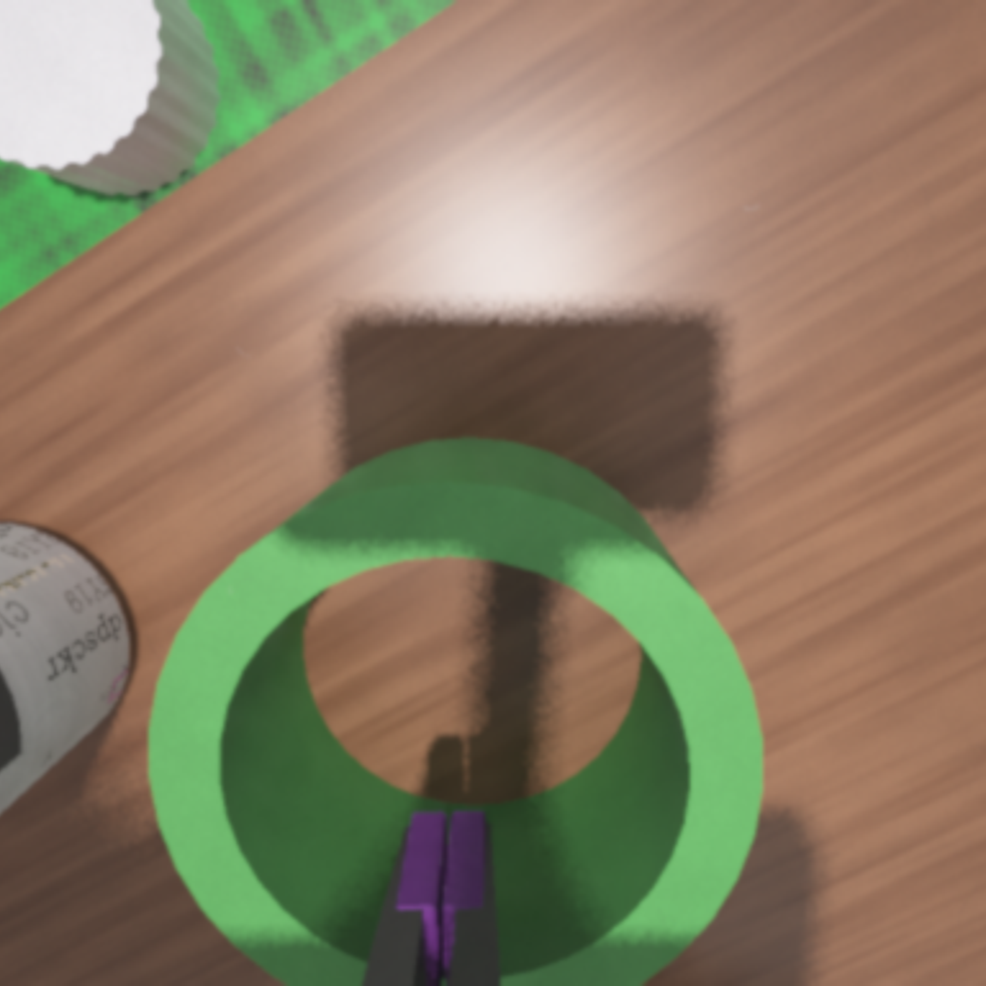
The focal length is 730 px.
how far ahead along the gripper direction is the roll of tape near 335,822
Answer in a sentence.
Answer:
Depth-wise, along the approach, the roll of tape near 335,822 lies in front of the fingers by 0.7 inches.
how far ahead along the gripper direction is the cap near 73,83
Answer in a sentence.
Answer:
Depth-wise, along the approach, the cap near 73,83 lies in front of the fingers by 0.7 inches.
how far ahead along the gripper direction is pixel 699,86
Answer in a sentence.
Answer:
Depth-wise, along the approach, pixel 699,86 lies in front of the fingers by 1.5 inches.
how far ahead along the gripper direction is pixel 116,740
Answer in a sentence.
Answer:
Depth-wise, along the approach, pixel 116,740 lies in front of the fingers by 1.6 inches.
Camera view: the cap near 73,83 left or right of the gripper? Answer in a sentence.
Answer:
The cap near 73,83 lies to the gripper's left.
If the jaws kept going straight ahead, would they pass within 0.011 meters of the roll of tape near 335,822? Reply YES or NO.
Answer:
NO.
